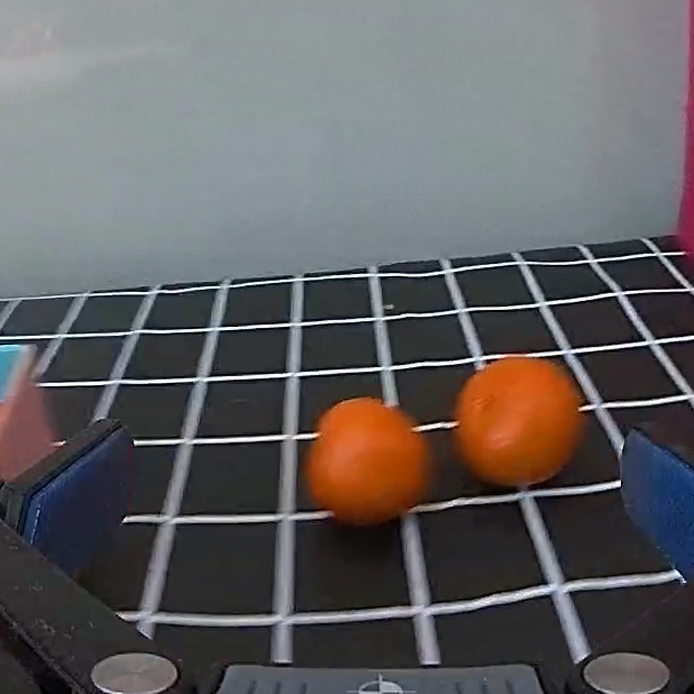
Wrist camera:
Input: Does the orange fruit located at (516, 436) measure over 70 mm across?
1) No
2) Yes
Output: 1
Input: Horizontal centring check: should the orange fruit located at (516, 436) move left or right, with the camera held still?
1) right
2) left
Output: 2
